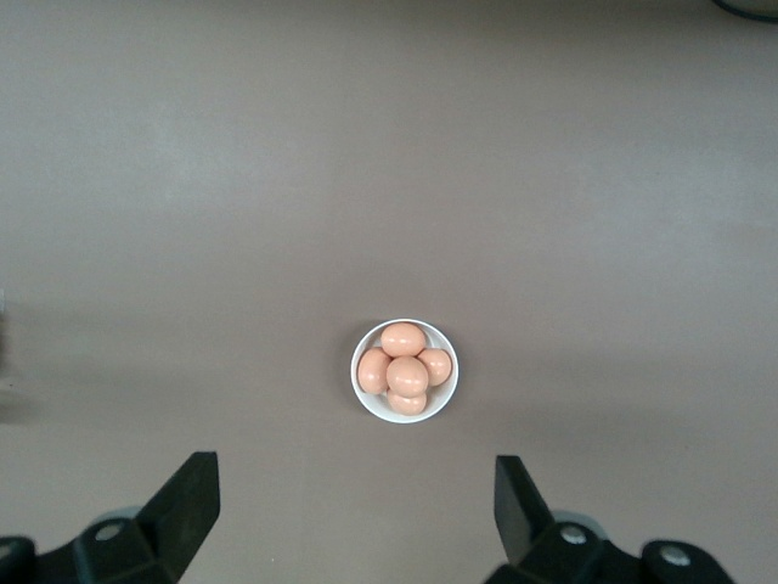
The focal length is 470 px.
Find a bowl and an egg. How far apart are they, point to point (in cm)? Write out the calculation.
Bowl: at (439, 394), depth ≈ 53.8 cm
Egg: at (404, 340), depth ≈ 52.1 cm
Difference in the image plane ≈ 7.6 cm
Depth difference = 53.8 − 52.1 = 1.7 cm
Distance = √(difference in the image plane² + depth difference²) = √(7.6² + 1.7²) = 7.8 cm
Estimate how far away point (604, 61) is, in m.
0.532
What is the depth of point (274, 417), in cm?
58.0
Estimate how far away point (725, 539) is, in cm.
60.1
